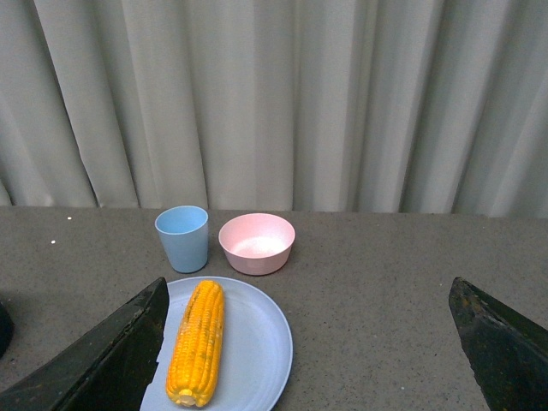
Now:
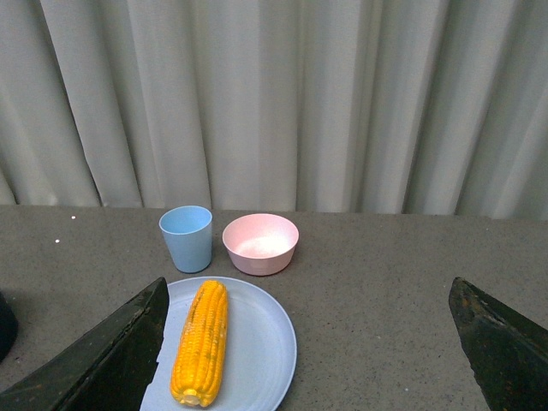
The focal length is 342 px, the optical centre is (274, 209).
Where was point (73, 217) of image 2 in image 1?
[69, 217]
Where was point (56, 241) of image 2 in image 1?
[52, 241]
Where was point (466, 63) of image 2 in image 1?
[461, 62]
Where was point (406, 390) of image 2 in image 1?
[402, 388]
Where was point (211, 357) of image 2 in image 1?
[207, 357]
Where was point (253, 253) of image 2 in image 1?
[249, 253]
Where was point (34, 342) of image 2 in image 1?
[30, 344]
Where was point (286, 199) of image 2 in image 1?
[282, 199]
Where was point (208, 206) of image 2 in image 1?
[204, 206]
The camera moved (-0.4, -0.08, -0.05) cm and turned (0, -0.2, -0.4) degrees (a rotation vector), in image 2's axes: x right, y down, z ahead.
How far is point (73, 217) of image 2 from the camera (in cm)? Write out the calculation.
Match in image 1: (69, 217)
Lens distortion: small
With the camera's turn undone = (69, 217) rotated by (0, 0.2, 0.4) degrees = (71, 216)
Shift in x = 71 - 73 = -2 px, too small to triangulate
Estimated depth ≈ 67.3 cm
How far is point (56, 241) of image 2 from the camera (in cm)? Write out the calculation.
Match in image 1: (52, 241)
Lens distortion: small
With the camera's turn undone = (52, 241) rotated by (0, 0.2, 0.4) degrees = (53, 239)
Shift in x = 53 - 56 = -3 px, too small to triangulate
Estimated depth ≈ 60.4 cm
